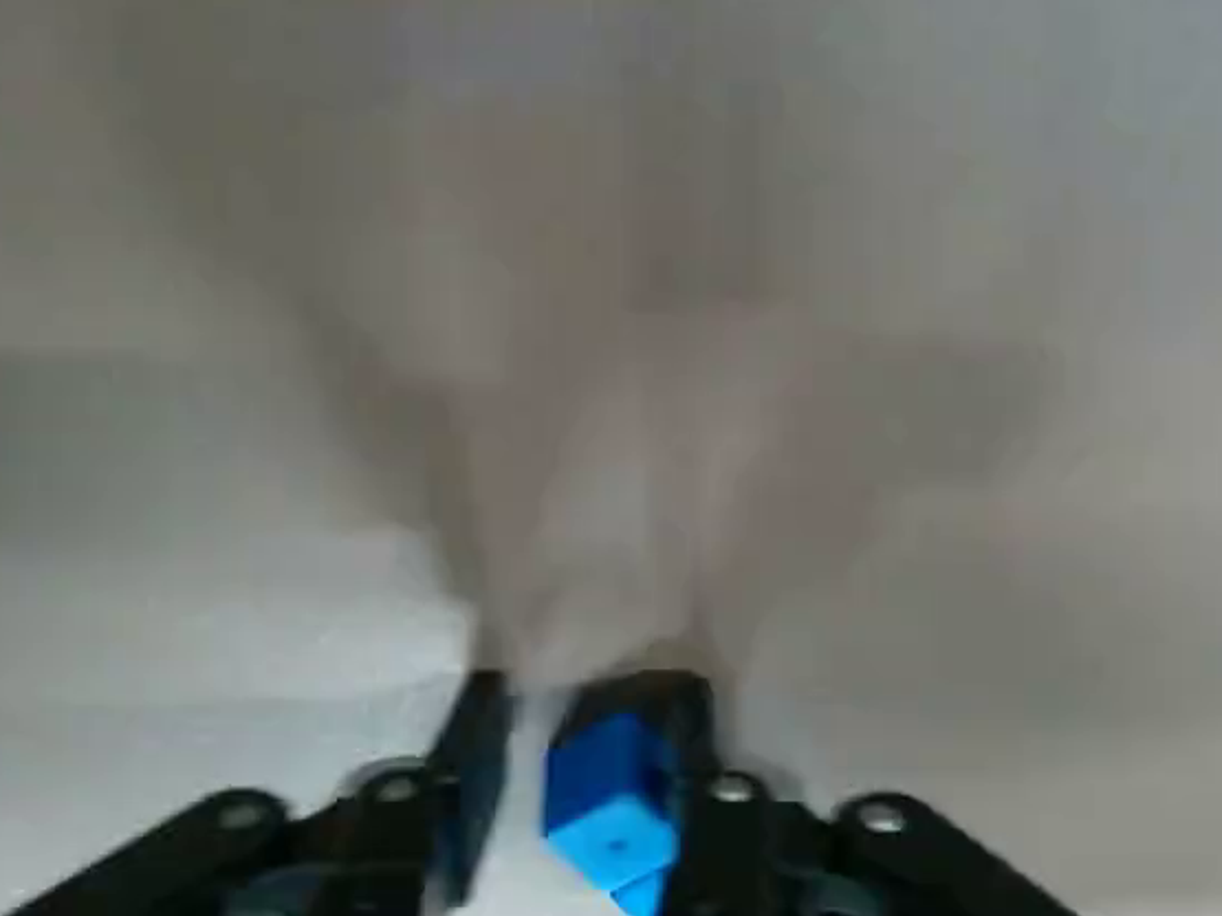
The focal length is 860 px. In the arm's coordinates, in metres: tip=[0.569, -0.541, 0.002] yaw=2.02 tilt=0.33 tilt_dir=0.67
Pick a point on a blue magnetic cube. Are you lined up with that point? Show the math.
Blue magnetic cube: at (611, 795)
Going straight down, the gripper lands at: (594, 720)
Offset right in the image ≈ 0.002 m
Offset up in the image ≈ 0.005 m (measured in the arm's xy plane; from this camera angle, the point appears below the landing spot)
Image right, in the arm's axes = (cos(yaw), sin(yaw)) = (cos(2.02), sin(2.02)) = (-0.434, 0.901)
Image up, in the arm's axes = (-sin(yaw), cos(yaw)) = (-0.901, -0.434)
Move = offset right × image right + offset up × image up = 0.002 × (-0.434, 0.901) + 0.005 × (-0.901, -0.434) = (-0.005, 0.000) m
Goal = tip + move = (0.569, -0.541) + (-0.005, 0.000) = (0.564, -0.541) m
Length of the move = √((-0.005)² + 0.000²) = 0.005 m
Lined up (within 0.02 m)? 0.005 < 0.02, so yes
